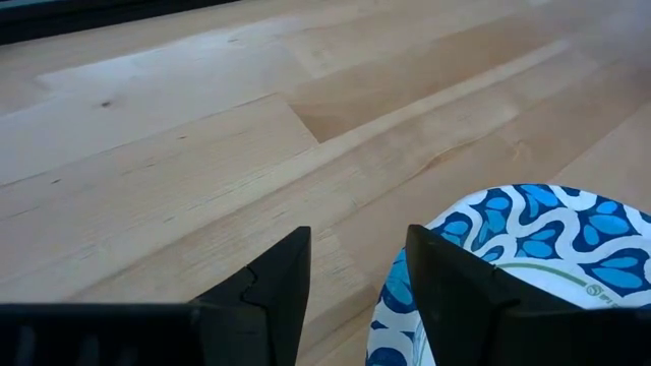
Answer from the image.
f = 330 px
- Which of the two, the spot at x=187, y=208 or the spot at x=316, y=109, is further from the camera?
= spot at x=316, y=109
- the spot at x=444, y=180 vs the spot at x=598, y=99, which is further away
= spot at x=598, y=99
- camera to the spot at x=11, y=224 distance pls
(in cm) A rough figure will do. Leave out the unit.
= 14
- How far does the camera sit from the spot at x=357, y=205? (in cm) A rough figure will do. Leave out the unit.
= 17
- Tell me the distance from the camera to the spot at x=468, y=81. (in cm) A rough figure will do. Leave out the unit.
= 25
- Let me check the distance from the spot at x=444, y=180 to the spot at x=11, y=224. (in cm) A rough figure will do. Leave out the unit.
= 21
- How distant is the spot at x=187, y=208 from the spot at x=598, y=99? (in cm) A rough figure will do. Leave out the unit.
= 32
